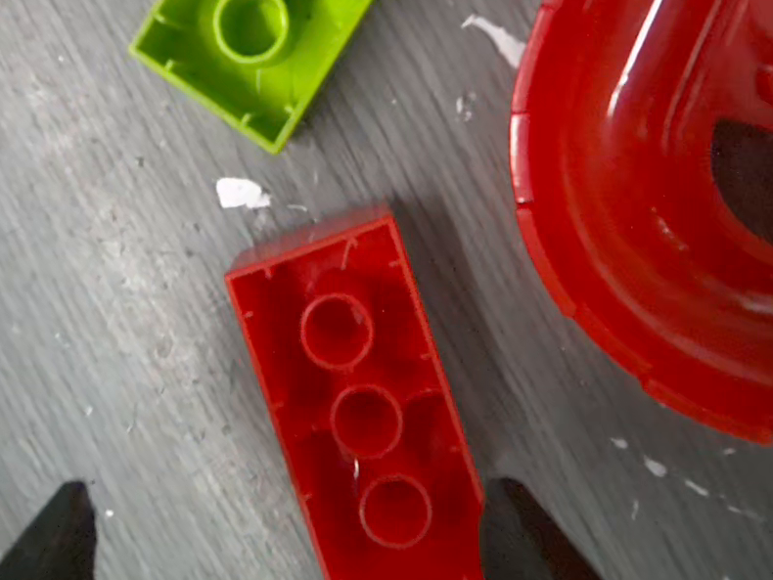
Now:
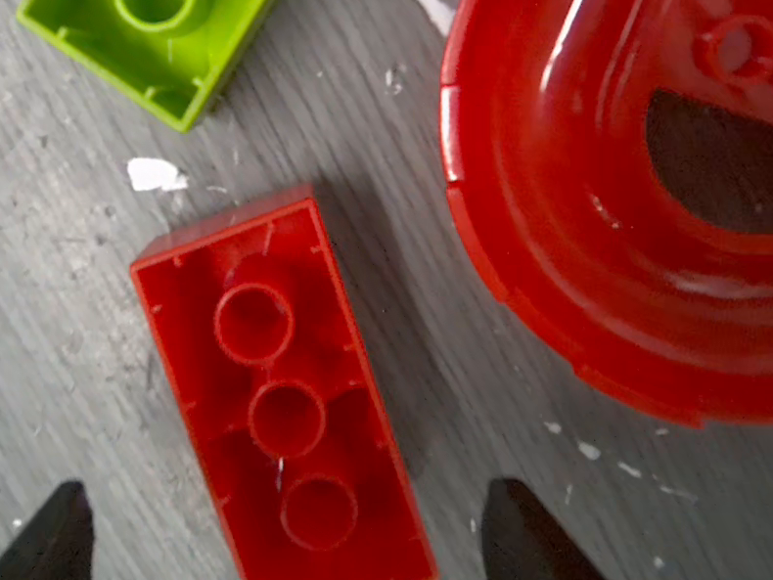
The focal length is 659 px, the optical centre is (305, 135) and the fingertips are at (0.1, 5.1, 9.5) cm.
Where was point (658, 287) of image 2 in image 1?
[724, 306]
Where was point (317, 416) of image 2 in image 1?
[395, 420]
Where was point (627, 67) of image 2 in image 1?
[692, 96]
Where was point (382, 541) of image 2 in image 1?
[454, 541]
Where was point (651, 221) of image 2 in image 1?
[716, 243]
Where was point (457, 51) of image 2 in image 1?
[527, 81]
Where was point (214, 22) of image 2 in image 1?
[300, 54]
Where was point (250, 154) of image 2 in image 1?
[329, 175]
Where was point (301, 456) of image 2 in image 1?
[379, 457]
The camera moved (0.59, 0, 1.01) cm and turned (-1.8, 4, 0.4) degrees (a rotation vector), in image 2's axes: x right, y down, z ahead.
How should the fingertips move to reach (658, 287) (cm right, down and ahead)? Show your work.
Same point in image 1: (724, 306)
Lens distortion: small, but non-square pixels can throw off triangulation
Depth ≈ 10.7 cm
Right of the camera ≈ 5.7 cm
Down from the camera ≈ 2.3 cm
From the fingertips = (right, down, depth) - fingertips = (5.7, 2.3, 10.7) - (0.1, 5.1, 9.5) = (5.6, -2.8, 1.2) cm
Is that point where the fingertips would close? no
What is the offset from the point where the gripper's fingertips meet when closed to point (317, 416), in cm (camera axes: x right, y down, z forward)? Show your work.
Same point in image 1: (395, 420)
Lens distortion: small
Without the rotation = (395, 420) rotated by (1.8, -4, -0.4) degrees = (350, 393)
Shift in x = 350 - 317 = 33 px
Pixels from centre = 350 - 305 = 45 px
Depth = (focal length · move right - pixels from centre · move ahead) / shift = (659 · 0.59 - 45 · 1.01) / 33 = (388.81 - 45.45) / 33 = 343.36 / 33 = 10.4 cm
Right of the camera ≈ 0.2 cm
Down from the camera ≈ 4.1 cm
From the fingertips = (right, down, depth) - fingertips = (0.2, 4.1, 10.4) - (0.1, 5.1, 9.5) = (0.1, -1.0, 0.9) cm
Is that point where the fingertips would close? maybe
